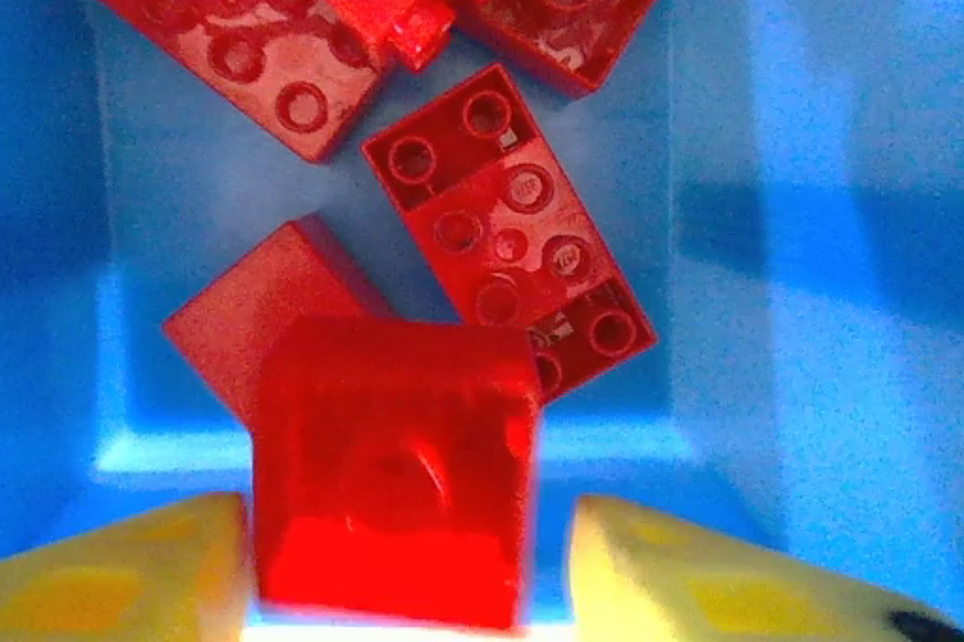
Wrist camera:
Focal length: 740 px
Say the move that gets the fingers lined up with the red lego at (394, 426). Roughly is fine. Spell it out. left: two millimetres / up: twenty-two millimetres
